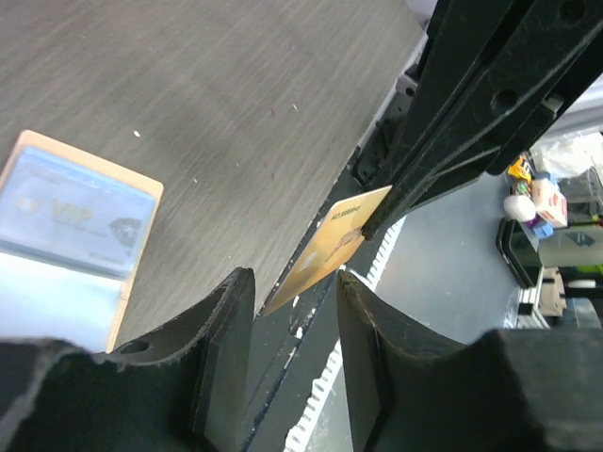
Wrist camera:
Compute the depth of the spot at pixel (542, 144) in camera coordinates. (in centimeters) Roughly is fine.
About 84 cm.
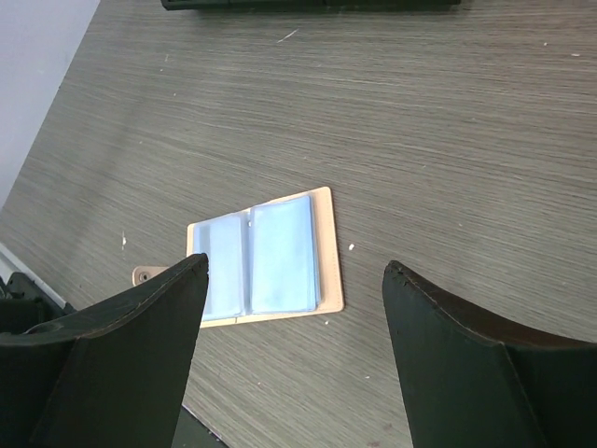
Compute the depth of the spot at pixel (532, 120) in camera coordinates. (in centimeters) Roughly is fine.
About 25 cm.
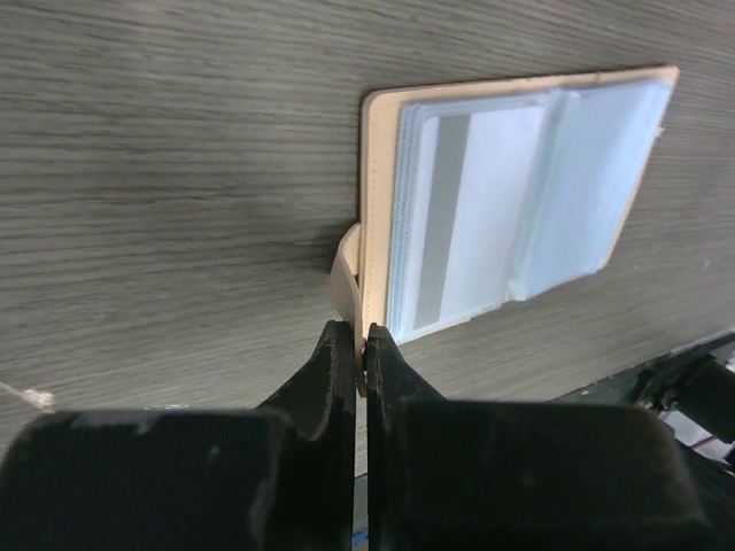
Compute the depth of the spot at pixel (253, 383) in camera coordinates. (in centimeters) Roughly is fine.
About 17 cm.
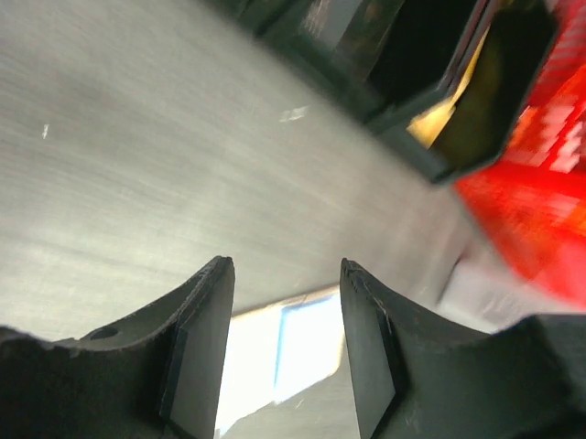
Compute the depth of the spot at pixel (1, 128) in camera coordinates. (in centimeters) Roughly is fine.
About 17 cm.
